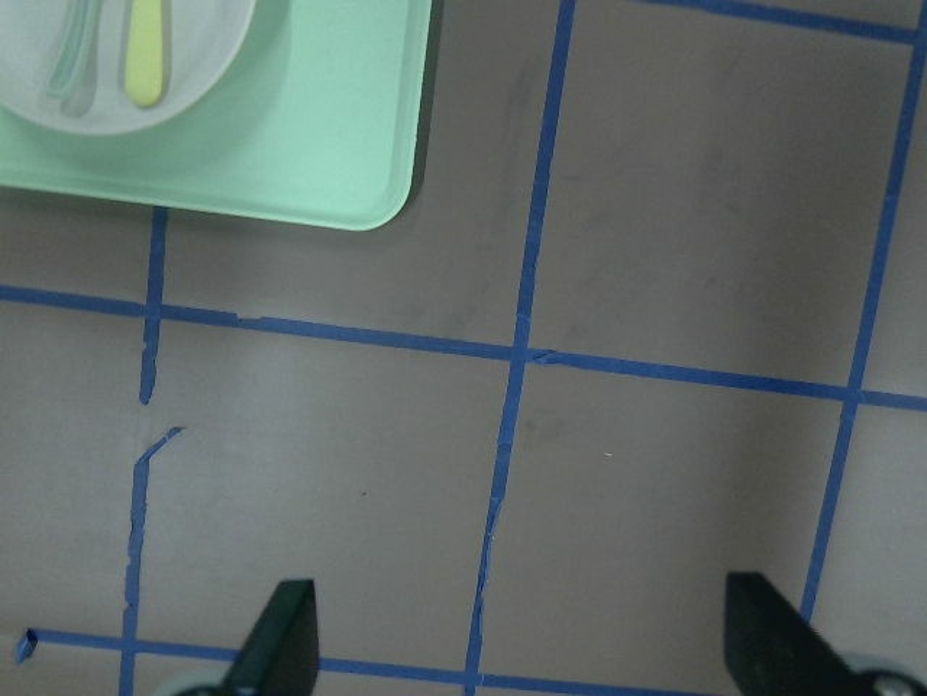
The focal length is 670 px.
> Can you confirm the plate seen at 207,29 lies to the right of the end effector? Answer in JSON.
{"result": false}
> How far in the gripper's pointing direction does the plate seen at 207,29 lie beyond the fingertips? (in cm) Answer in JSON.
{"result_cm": 27.8}
